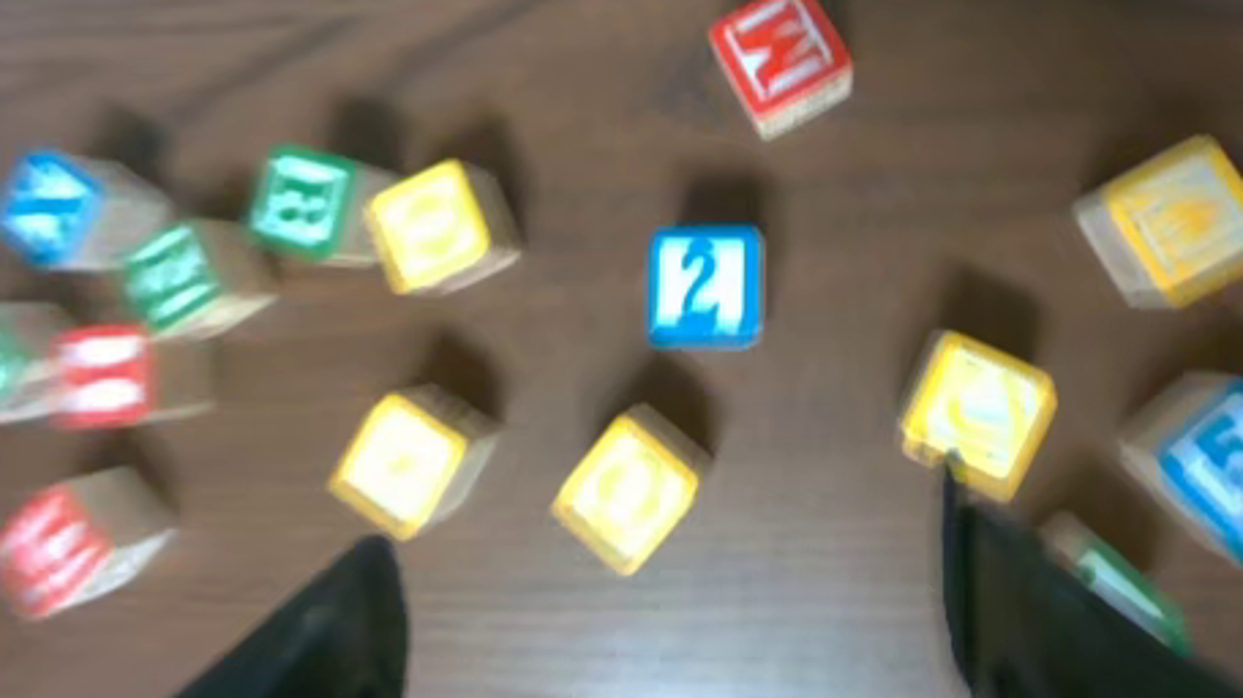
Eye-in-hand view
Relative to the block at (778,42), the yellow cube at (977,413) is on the right in the image.
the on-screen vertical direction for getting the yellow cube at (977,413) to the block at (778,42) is up
